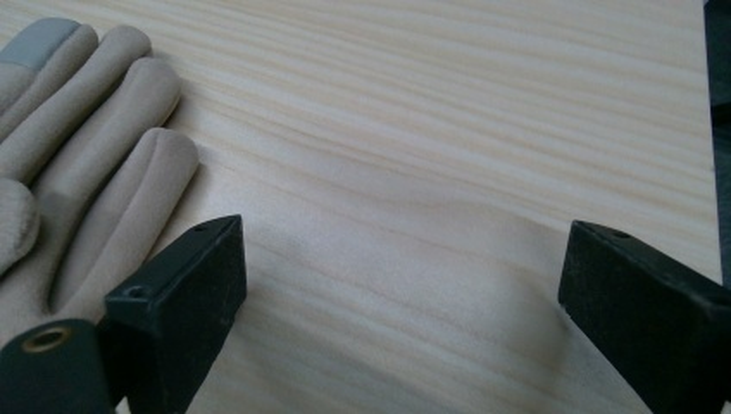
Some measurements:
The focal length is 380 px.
Straight-line distance, the surface at x=37, y=45 to the surface at x=323, y=230: 105 millimetres.
The surface at x=323, y=230 sits 113 millimetres from the camera.
The camera depth at the surface at x=674, y=137 is 134 millimetres.
Of the surface at x=45, y=242 and the surface at x=580, y=45, the shallower in depth is the surface at x=45, y=242.
Relative to the camera, the surface at x=626, y=316 sits at a depth of 69 millimetres.
Seen from the camera, the surface at x=37, y=45 lies at a depth of 115 millimetres.
